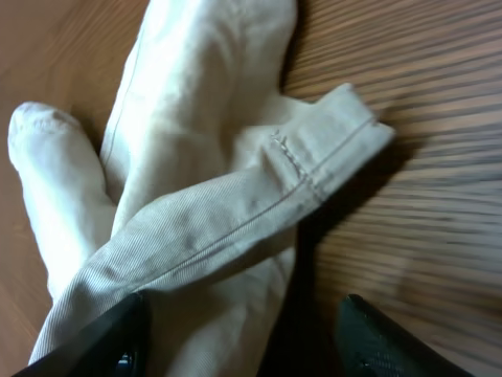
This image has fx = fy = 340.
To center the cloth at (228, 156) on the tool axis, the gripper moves 0.7 centimetres to the left and 2.0 centimetres up.
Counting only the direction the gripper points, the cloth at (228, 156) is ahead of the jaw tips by 7.3 centimetres.
